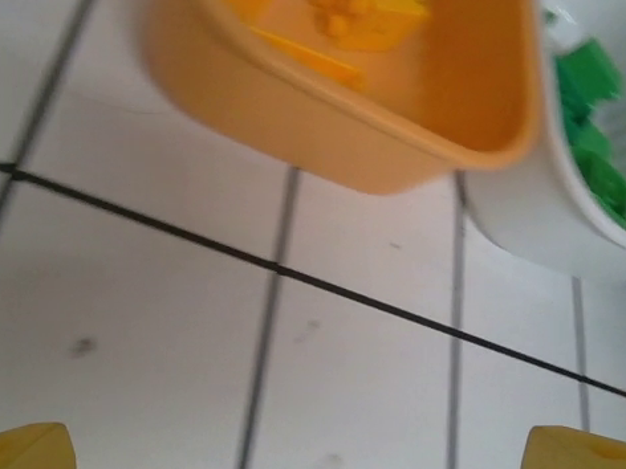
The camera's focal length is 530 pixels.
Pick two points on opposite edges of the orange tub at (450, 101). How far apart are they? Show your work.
Real size ≈ 16.2 cm
Edges: (150, 66), (539, 66)
Size in the image = 539 - 150 = 389 px
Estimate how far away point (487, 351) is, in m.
0.259
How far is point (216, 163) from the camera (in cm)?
20.9
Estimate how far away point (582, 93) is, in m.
0.356
